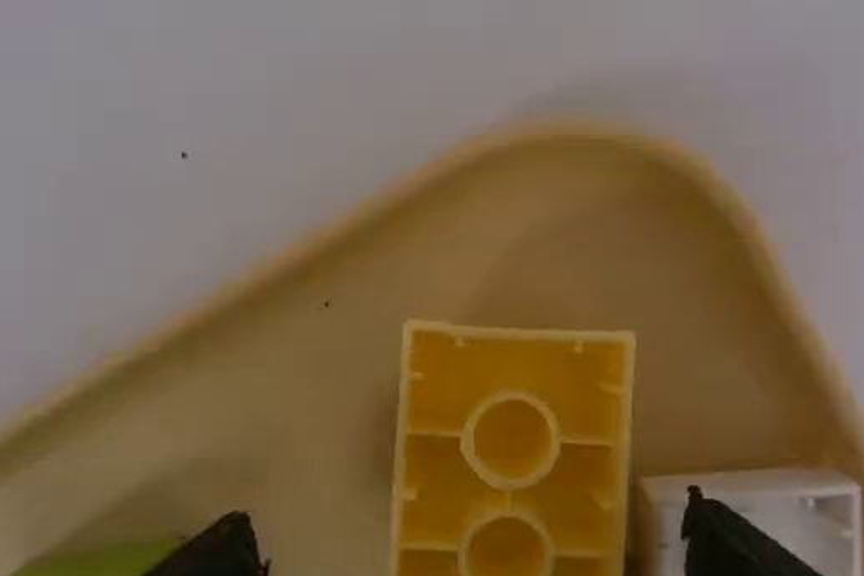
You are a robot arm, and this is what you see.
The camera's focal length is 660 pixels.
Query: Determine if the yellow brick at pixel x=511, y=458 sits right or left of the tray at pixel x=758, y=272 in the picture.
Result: left
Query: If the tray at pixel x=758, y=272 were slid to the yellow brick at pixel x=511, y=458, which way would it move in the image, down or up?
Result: down
